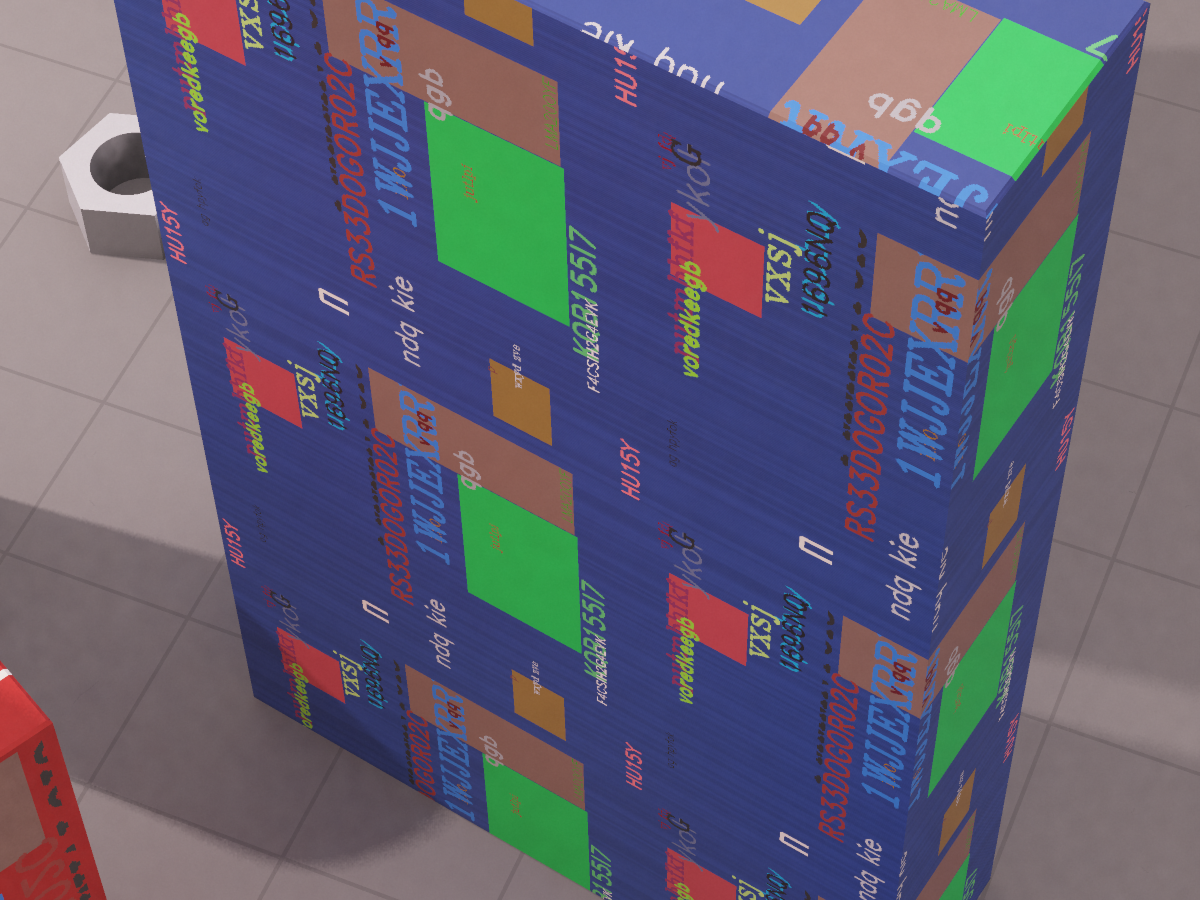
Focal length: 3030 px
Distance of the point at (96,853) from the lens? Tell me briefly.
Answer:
The range from the camera to the point at (96,853) is 785 mm.
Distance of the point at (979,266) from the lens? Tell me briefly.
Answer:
The range from the camera to the point at (979,266) is 505 mm.
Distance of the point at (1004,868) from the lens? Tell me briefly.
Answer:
The range from the camera to the point at (1004,868) is 778 mm.
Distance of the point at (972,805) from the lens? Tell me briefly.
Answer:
The range from the camera to the point at (972,805) is 710 mm.
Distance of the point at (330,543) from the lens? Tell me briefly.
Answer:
The range from the camera to the point at (330,543) is 719 mm.
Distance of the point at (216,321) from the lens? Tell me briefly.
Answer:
The range from the camera to the point at (216,321) is 673 mm.
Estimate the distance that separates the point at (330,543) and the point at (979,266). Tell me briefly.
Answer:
The estimated distance from the point at (979,266) to the point at (330,543) is 255 mm.
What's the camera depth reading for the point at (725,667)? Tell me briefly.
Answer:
Relative to the camera, the point at (725,667) sits at a depth of 651 mm.
